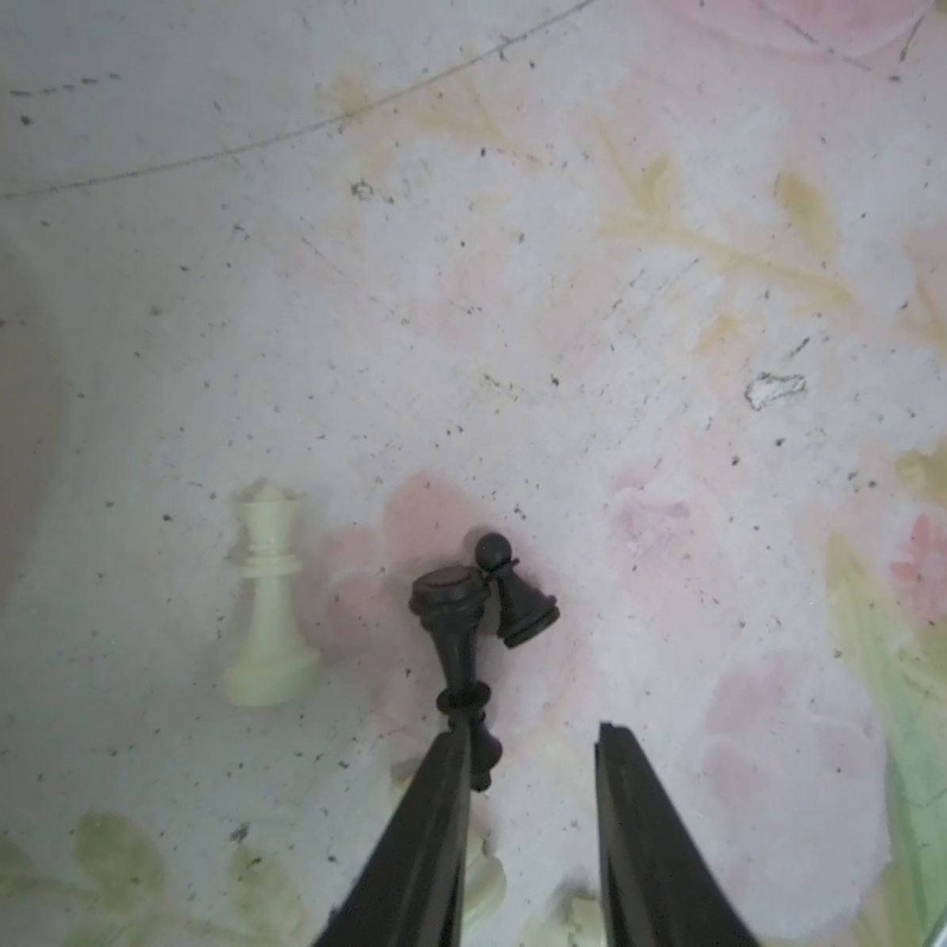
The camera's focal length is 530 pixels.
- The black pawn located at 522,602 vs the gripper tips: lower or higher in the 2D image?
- The black pawn located at 522,602 is higher in the 2D image.
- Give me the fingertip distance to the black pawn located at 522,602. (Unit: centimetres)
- The gap from the gripper tips to the black pawn located at 522,602 is around 3.4 centimetres.
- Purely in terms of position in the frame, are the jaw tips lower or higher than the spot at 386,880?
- The jaw tips are higher in the frame.
